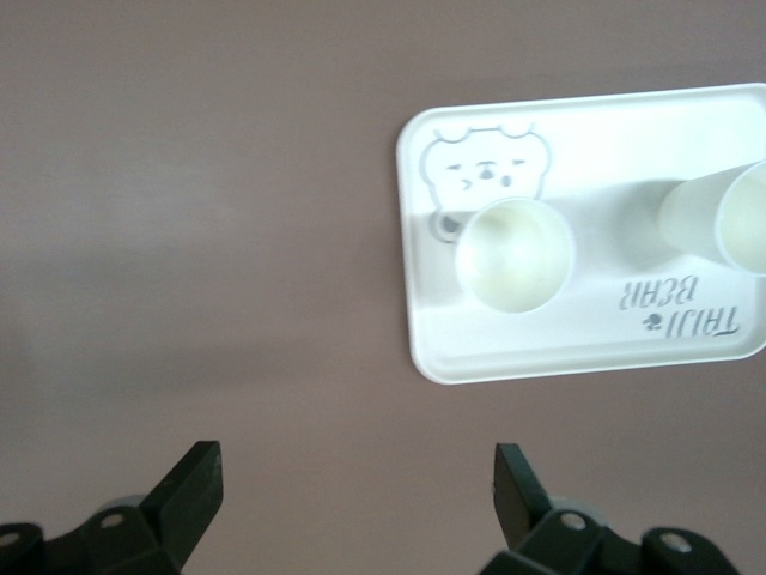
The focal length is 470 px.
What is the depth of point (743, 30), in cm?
35.5
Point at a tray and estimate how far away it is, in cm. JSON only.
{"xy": [642, 304], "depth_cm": 39.2}
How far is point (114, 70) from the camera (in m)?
0.353
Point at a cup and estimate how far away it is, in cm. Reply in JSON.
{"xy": [515, 258], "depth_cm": 38.2}
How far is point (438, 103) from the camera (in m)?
0.361
